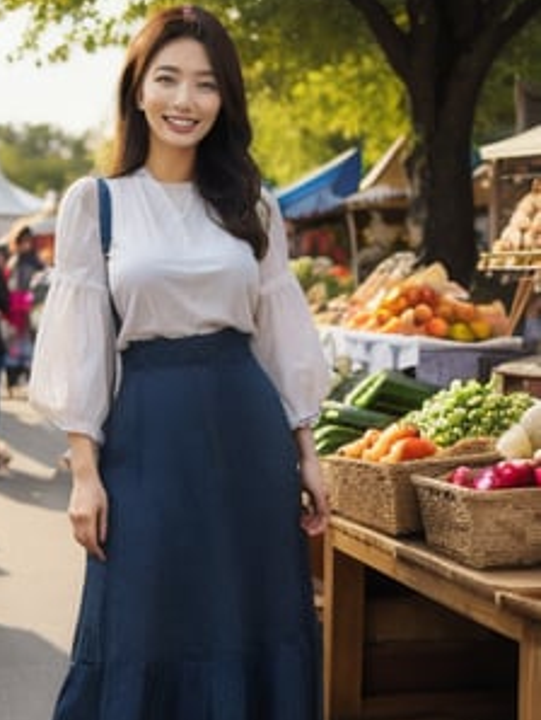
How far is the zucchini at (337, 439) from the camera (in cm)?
535.7
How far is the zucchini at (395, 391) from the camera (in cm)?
564.1
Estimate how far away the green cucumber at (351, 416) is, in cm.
541.0
